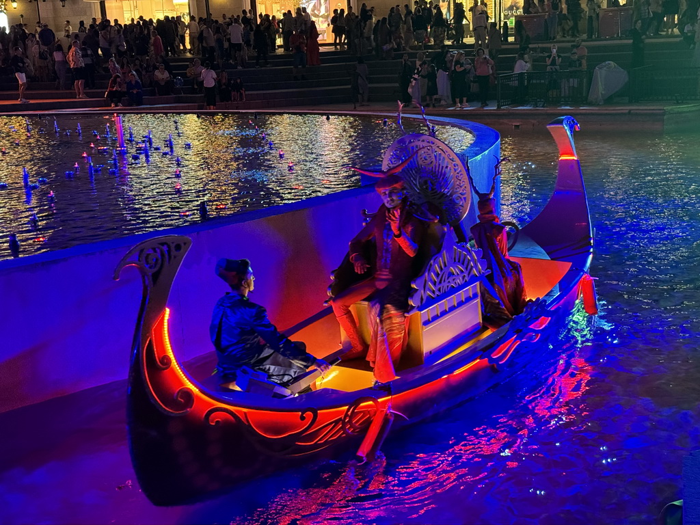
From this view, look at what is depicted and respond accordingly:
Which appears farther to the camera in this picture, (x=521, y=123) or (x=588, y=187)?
(x=521, y=123)

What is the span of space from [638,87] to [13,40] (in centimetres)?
1655

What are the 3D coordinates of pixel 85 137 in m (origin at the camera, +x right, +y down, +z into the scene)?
(-4.05, -1.92, 11.93)

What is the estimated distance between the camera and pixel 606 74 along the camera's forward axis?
16500 millimetres

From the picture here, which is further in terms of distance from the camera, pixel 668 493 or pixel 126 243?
pixel 126 243

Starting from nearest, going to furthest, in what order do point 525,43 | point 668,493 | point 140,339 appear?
point 140,339, point 668,493, point 525,43

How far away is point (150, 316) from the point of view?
2988mm

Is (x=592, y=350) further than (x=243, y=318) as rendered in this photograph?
Yes

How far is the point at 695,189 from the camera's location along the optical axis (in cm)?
986

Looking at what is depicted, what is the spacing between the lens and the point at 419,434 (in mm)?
4113

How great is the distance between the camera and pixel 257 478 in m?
3.46

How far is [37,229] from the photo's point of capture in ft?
19.6

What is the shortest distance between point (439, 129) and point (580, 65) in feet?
27.9

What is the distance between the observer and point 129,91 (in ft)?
58.1

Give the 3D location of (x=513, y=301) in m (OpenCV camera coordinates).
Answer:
(1.04, 0.24, 4.93)

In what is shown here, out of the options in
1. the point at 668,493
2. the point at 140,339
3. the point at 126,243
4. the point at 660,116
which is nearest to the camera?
the point at 140,339

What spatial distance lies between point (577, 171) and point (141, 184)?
4.18 m

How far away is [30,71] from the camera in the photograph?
20.9m

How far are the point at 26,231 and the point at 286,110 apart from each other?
9.96 meters

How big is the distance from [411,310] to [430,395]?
0.46 metres

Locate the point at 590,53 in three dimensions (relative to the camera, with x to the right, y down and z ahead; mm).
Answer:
(5915, -5126, 19125)

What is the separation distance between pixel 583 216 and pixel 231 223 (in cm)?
290

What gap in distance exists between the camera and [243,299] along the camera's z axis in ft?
12.2
